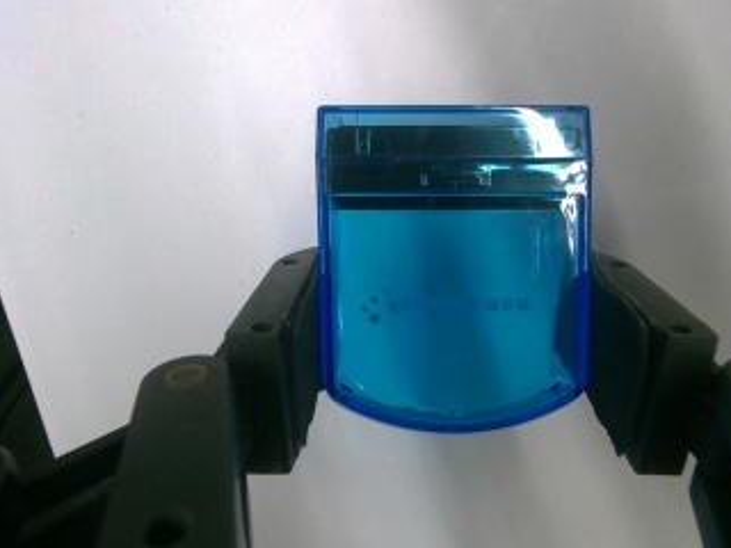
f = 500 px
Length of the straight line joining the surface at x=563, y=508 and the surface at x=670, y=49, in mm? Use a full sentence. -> Measured point to point, the surface at x=563, y=508 and the surface at x=670, y=49 are 139mm apart.
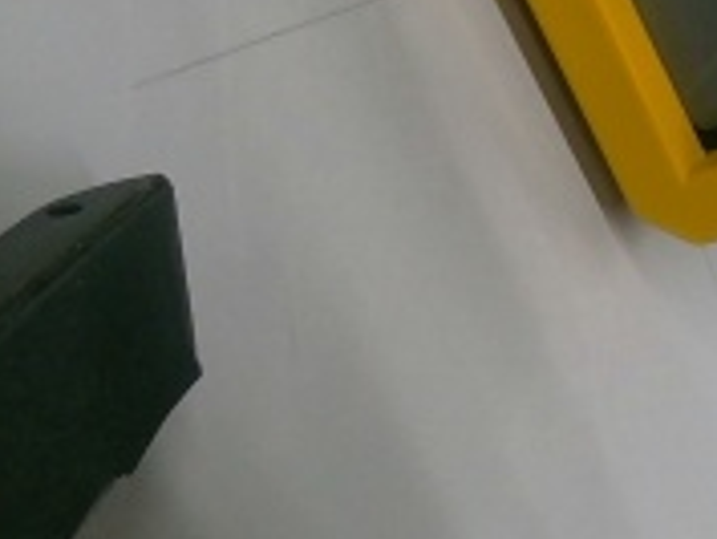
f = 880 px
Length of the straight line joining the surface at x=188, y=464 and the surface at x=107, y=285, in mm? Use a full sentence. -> Measured point to point, the surface at x=188, y=464 and the surface at x=107, y=285 are 46mm apart.
